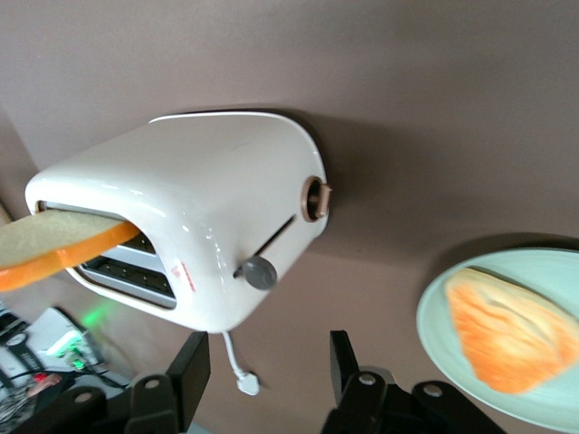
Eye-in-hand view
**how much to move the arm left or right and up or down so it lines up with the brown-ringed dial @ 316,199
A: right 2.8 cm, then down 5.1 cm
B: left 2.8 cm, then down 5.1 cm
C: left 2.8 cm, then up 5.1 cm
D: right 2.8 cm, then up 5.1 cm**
D

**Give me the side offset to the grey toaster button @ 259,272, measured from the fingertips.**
left 1.1 cm

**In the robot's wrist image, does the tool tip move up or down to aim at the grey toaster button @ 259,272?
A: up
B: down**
A

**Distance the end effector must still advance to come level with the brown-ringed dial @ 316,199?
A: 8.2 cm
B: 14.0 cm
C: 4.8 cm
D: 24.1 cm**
B

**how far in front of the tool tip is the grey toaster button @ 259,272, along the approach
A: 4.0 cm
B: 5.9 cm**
B

